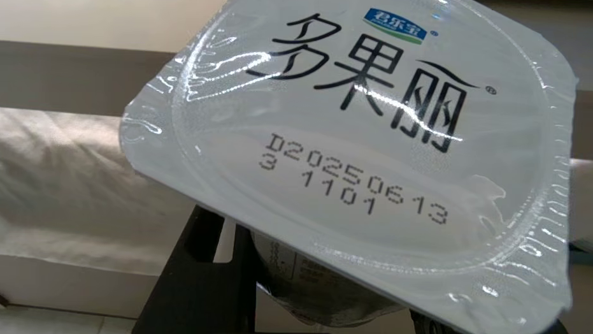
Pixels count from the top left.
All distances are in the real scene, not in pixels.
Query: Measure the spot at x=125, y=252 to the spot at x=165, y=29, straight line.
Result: 20.7 inches.
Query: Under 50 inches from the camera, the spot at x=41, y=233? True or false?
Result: True.
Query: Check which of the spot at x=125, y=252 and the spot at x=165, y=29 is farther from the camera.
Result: The spot at x=125, y=252.
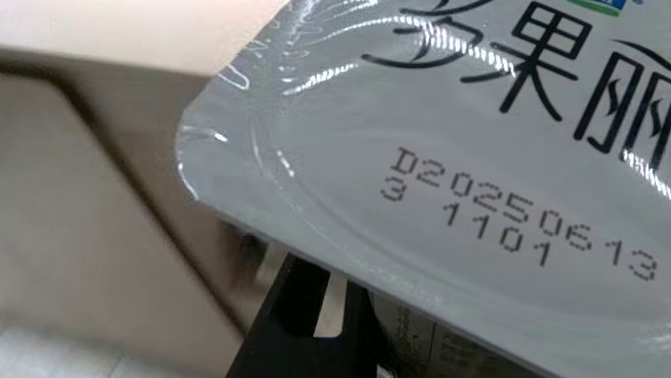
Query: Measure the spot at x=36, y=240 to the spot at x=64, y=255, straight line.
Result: 1.7 inches.
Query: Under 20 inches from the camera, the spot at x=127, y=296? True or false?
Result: False.
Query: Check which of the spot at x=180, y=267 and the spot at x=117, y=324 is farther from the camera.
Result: The spot at x=117, y=324.
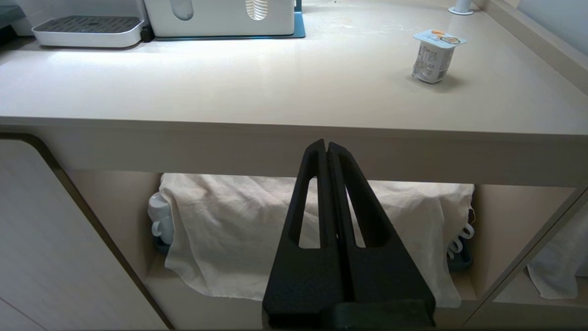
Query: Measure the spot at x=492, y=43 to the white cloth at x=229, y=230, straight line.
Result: 27.1 inches.
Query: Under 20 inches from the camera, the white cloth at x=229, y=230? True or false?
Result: False.
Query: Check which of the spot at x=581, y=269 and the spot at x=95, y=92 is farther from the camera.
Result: The spot at x=581, y=269.
